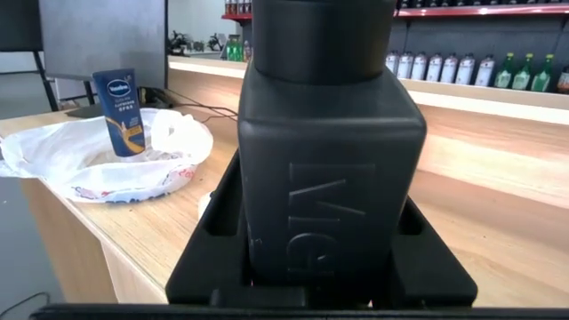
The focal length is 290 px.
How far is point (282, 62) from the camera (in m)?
0.062
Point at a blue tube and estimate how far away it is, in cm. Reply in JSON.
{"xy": [116, 84], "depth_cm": 53.8}
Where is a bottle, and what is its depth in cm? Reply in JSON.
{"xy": [542, 76], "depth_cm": 139.3}
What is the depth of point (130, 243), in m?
0.386
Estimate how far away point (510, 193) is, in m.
0.454
